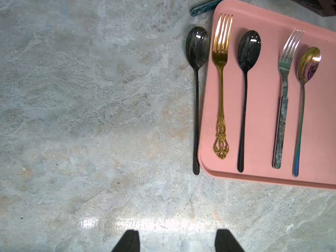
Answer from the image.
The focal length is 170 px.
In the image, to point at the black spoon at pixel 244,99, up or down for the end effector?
Up.
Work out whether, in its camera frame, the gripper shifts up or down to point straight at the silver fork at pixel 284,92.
Up.
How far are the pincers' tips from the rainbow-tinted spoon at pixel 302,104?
About 33.2 centimetres.
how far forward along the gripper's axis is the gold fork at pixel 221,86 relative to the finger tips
About 22.4 centimetres.
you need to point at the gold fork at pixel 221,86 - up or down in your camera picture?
Up.
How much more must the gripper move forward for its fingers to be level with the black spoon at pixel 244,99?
About 22.5 centimetres.
